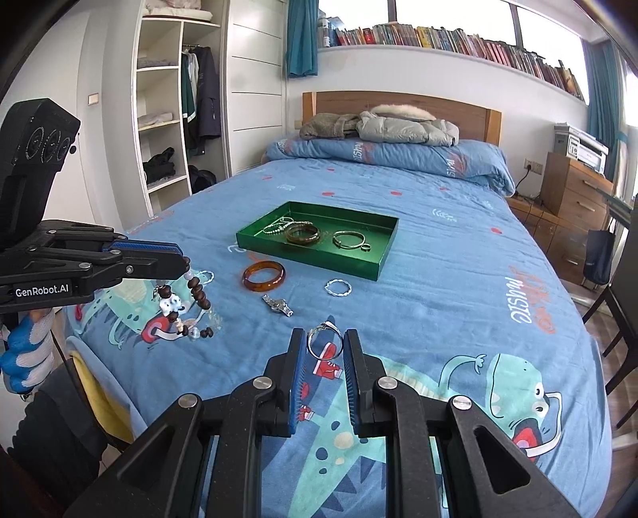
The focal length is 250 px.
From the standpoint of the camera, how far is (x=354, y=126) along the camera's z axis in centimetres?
129.6

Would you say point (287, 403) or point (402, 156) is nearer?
point (287, 403)

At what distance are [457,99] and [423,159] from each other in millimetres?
750

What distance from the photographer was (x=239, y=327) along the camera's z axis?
0.328m

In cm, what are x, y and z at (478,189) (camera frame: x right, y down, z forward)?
(80.9, -43.7, 106.1)

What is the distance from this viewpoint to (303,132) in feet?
4.506

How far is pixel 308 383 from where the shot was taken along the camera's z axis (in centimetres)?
25.7

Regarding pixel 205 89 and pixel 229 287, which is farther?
pixel 205 89

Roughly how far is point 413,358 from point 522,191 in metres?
1.947

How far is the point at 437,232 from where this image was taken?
58.0cm

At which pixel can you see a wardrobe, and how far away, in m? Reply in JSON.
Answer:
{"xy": [172, 112], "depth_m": 1.063}

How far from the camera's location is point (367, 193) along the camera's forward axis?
2.686ft

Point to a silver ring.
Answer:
[325, 343]

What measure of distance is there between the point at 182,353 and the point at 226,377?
0.085 metres

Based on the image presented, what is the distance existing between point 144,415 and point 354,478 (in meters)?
0.258

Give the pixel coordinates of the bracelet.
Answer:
[191,307]

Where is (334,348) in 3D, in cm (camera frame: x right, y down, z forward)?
(1.2, 9.5, 29.5)

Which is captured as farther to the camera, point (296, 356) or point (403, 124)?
point (403, 124)

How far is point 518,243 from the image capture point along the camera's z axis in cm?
56.0

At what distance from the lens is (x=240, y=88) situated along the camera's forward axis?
1314mm
